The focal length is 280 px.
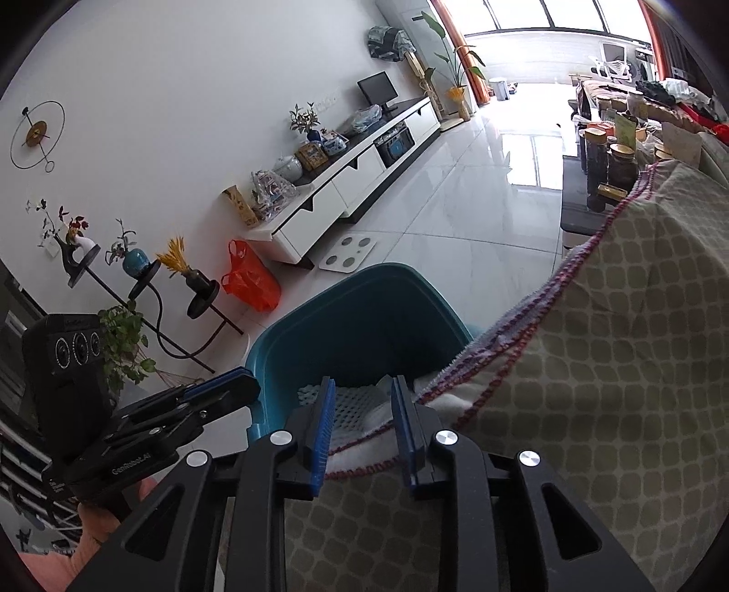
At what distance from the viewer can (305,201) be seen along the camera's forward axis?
1411 millimetres

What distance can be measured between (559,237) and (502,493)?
129.0cm

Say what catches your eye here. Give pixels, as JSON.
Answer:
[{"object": "checked cloth", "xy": [615, 318]}]

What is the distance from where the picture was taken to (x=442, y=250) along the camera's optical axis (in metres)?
1.224

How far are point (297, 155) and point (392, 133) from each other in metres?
0.706

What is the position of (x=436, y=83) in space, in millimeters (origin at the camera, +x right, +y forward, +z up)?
(762, 2019, 2313)

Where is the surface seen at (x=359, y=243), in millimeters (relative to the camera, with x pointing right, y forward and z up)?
(-5, 1537, 393)

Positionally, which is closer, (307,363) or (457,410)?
(457,410)

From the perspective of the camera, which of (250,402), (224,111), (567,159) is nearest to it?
(250,402)

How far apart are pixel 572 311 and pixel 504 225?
4.214 feet

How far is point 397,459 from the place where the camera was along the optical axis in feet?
0.322

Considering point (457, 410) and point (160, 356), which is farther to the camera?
point (160, 356)

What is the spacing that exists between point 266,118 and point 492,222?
146.1cm

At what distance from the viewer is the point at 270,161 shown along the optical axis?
1.485m

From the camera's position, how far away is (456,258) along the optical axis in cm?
115.5

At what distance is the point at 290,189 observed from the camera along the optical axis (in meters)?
1.460

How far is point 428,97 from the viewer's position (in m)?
1.893

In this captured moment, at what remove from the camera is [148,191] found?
1.038m
